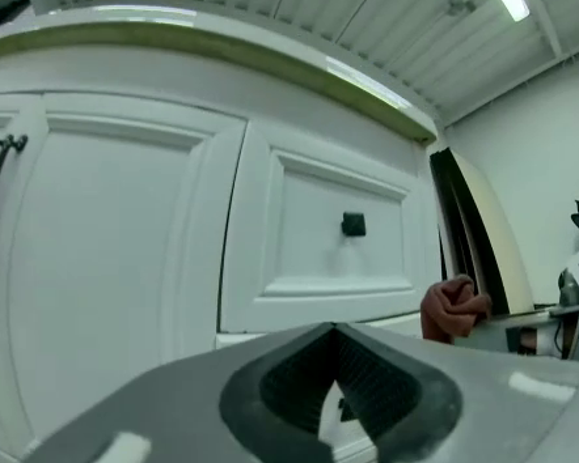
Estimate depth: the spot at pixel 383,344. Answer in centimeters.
7.4 cm
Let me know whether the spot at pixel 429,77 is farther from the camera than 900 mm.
yes
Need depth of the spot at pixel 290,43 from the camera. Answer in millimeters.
217 mm
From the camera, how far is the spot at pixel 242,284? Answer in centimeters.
18.9 cm
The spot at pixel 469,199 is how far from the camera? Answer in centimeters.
126.7 cm
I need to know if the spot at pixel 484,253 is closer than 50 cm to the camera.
no
